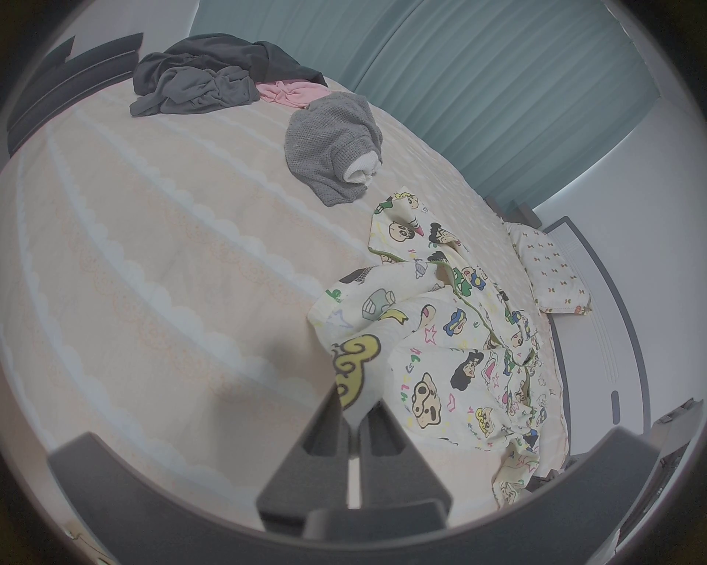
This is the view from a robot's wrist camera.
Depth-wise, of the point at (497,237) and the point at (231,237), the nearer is the point at (231,237).
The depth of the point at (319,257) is 178mm.
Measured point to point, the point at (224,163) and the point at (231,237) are 108mm apart.
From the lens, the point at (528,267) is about 789mm away.
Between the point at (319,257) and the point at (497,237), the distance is 876mm.
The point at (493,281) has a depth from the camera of 402mm.
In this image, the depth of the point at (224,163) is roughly 167mm.
